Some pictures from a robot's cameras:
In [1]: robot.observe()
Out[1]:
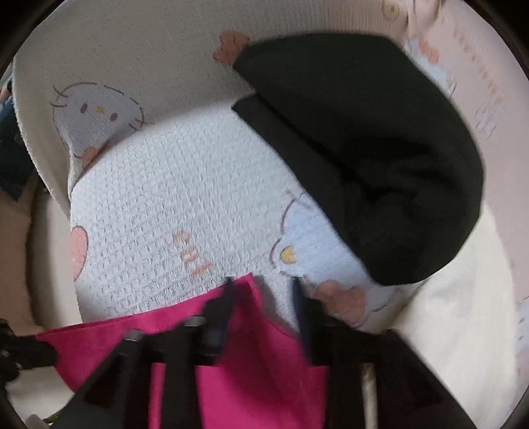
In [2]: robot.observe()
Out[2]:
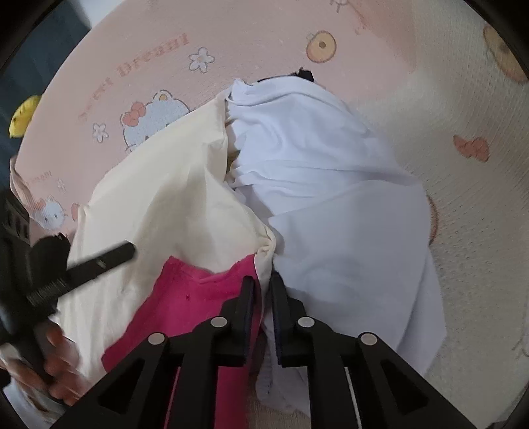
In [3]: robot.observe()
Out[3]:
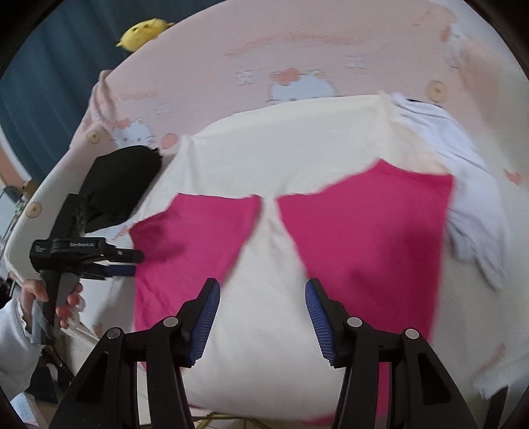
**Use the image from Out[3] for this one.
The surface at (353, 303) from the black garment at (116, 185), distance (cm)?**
49.5 centimetres

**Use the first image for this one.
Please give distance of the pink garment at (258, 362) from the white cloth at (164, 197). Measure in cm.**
15.7 centimetres

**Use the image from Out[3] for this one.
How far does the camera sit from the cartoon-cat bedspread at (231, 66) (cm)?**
42.8 centimetres

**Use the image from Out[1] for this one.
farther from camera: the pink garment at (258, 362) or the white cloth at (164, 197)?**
the white cloth

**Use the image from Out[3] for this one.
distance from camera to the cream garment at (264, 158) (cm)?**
37.1 centimetres

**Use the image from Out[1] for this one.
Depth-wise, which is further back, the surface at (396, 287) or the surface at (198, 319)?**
the surface at (396, 287)

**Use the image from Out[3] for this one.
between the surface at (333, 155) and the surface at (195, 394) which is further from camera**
the surface at (333, 155)

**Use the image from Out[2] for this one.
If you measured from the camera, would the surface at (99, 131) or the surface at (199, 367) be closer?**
the surface at (199, 367)

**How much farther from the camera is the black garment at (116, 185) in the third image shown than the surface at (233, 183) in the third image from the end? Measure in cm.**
18.3 centimetres

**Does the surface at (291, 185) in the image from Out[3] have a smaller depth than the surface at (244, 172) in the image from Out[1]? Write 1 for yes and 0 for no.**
0

